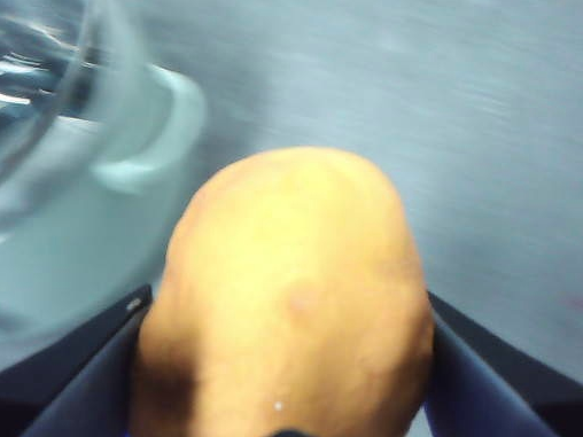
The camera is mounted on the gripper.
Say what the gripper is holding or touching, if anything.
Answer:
A rounded, lumpy orange-yellow object
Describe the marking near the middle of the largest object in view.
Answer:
A small, darker orange spot
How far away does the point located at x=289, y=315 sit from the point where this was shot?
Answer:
About 82 mm.
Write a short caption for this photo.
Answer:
Blurry orange-yellow object near a pale green cup
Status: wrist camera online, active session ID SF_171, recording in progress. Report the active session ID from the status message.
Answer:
The active session ID is SF_171.
